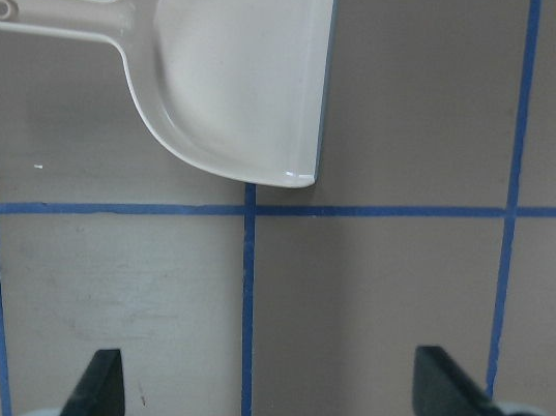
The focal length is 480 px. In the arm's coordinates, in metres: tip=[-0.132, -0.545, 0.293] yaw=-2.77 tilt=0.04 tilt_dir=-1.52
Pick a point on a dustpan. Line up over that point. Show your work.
Dustpan: at (226, 63)
Spot straight below the gripper: (248, 223)
Offset right in the picture ~ -0.017 m
Offset up in the picture ~ 0.140 m
Picture right, in the arm's axes = (cos(yaw), sin(yaw)) = (cos(-2.77), sin(-2.77)) = (-0.932, -0.363)
Picture up, in the arm's axes = (-sin(yaw), cos(yaw)) = (0.363, -0.932)
Move = offset right * picture right + offset up * picture up = -0.017 * (-0.932, -0.363) + 0.140 * (0.363, -0.932) = (0.067, -0.124) m
Target = tip + move = (-0.132, -0.545) + (0.067, -0.124) = (-0.065, -0.669) m
Distance to move = sqrt(0.067**2 + (-0.124)**2) = 0.141 m
Lined up to begin with (within 0.02 m)? 0.141 >= 0.02, so no
